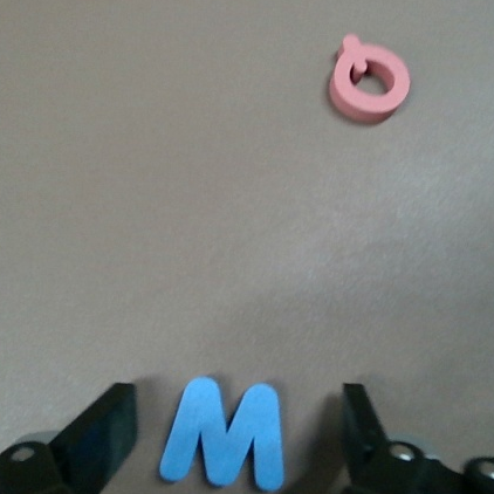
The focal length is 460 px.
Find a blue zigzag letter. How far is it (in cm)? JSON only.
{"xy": [199, 419], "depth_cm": 14.4}
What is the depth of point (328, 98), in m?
0.190
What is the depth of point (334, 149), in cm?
18.3
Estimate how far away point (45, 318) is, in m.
0.155
